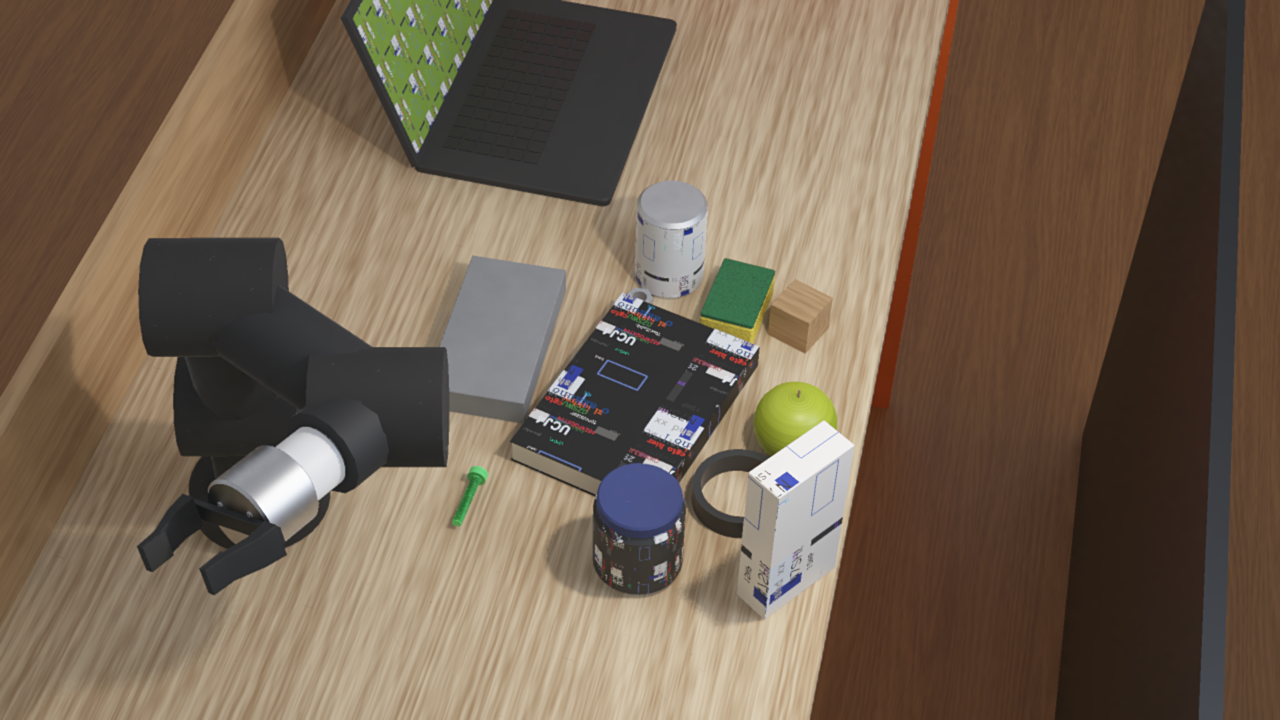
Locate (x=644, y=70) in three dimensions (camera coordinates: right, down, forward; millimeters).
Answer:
(5, -345, 2395)

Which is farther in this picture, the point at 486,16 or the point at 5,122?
the point at 5,122

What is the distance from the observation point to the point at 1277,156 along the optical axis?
370.1 centimetres

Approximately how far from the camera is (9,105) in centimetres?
371.9

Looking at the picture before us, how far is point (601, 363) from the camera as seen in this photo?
6.728 feet

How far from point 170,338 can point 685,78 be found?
916 millimetres

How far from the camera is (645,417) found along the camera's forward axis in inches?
78.85

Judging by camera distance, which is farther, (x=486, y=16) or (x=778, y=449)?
(x=486, y=16)

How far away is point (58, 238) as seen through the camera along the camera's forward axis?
348.5cm

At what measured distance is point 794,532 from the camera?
1806mm

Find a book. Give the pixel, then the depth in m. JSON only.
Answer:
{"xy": [635, 397], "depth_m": 2.021}

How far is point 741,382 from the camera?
2.06 m

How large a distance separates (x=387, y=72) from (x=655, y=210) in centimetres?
35.9

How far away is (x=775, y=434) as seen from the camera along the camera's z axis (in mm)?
1957

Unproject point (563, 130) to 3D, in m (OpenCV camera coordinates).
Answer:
(-0.088, -0.264, 2.319)

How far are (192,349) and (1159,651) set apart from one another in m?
0.98

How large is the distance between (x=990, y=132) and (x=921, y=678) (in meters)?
1.23

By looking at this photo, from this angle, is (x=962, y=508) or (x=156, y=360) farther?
(x=962, y=508)

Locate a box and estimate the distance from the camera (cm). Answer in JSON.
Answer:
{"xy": [793, 518], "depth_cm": 178.7}
